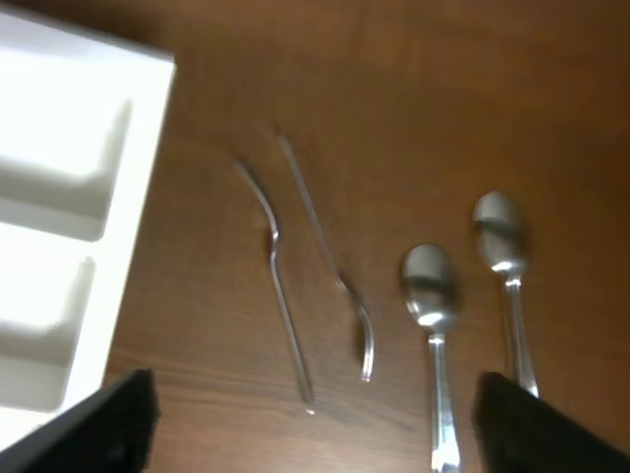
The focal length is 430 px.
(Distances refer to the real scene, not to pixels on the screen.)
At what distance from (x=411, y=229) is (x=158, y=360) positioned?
0.21 metres

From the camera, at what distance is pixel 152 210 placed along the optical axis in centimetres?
29.9

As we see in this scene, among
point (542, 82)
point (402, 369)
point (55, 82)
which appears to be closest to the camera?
point (55, 82)

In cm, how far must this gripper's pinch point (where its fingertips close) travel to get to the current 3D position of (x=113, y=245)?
19.7

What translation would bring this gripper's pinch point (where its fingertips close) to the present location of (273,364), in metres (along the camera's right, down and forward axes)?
(-0.030, 0.060, 0.220)

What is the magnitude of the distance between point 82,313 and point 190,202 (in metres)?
0.10

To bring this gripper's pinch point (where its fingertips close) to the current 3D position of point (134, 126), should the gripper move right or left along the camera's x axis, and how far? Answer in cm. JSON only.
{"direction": "left", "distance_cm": 10.7}

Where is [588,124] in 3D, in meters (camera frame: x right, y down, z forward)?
(0.235, -0.096, 0.364)

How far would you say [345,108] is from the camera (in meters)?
0.33

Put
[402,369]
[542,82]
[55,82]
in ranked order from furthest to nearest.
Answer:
1. [542,82]
2. [402,369]
3. [55,82]

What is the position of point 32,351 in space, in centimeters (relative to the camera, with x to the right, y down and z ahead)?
(-19.1, 7.8, 28.4)

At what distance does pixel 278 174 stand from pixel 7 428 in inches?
9.08

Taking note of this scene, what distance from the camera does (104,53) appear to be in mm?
244

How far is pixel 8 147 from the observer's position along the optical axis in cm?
28.0

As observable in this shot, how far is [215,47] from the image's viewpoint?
1.006 ft

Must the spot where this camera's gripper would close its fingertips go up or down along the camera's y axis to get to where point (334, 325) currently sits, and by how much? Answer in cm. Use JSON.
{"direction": "down", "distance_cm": 3.3}

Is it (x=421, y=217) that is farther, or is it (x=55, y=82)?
(x=421, y=217)

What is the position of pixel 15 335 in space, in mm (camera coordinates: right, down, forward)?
(-201, 66, 281)

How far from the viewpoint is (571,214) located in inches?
14.24

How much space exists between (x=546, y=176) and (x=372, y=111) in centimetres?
16.0

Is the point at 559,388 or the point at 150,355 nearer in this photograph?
the point at 150,355

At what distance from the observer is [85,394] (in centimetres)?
24.7

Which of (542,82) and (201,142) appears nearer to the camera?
(201,142)

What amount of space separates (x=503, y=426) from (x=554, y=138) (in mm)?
344

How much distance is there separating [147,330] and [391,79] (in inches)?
10.29

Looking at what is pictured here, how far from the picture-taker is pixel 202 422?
30.6 centimetres

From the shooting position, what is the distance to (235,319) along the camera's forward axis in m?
0.31
